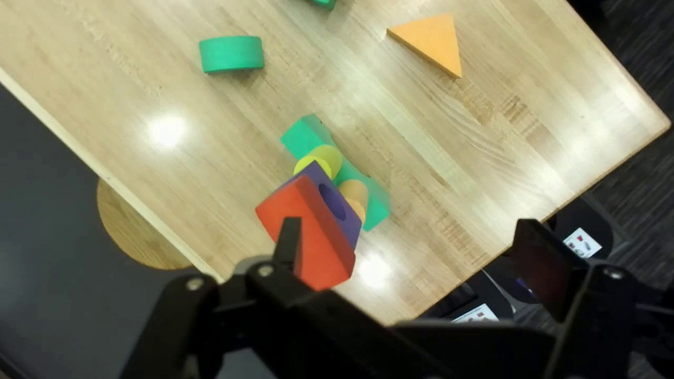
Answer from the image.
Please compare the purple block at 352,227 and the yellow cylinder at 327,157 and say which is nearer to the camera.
purple block

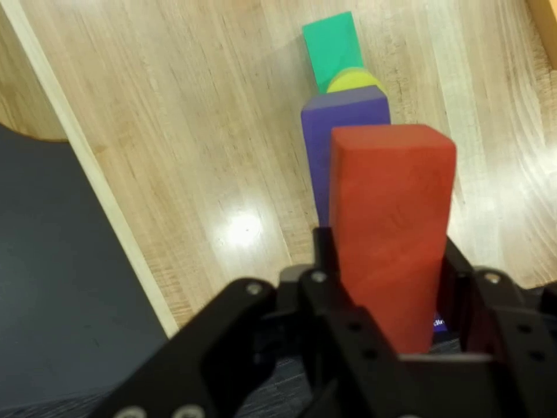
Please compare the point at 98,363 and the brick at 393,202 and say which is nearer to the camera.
brick at 393,202

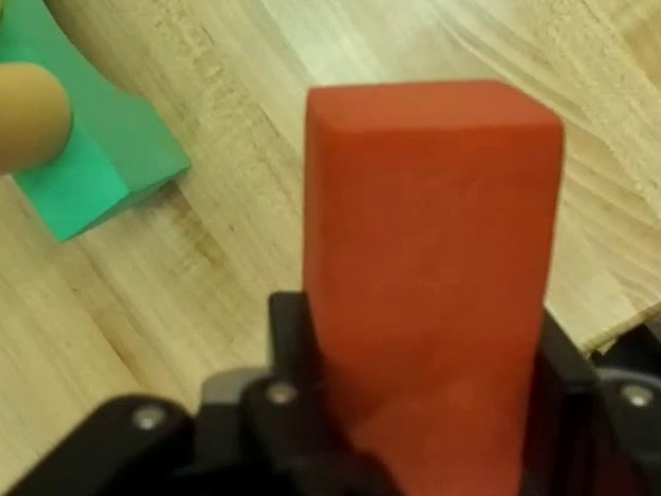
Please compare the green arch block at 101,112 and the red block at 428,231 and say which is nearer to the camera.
red block

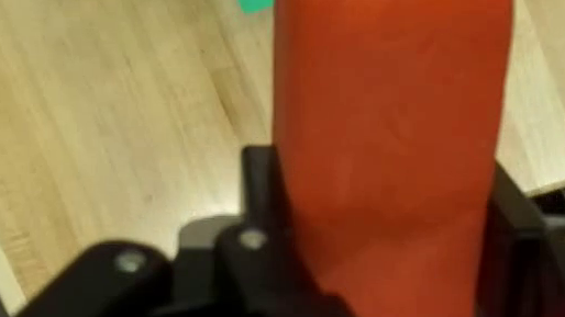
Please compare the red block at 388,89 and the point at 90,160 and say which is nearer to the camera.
red block at 388,89

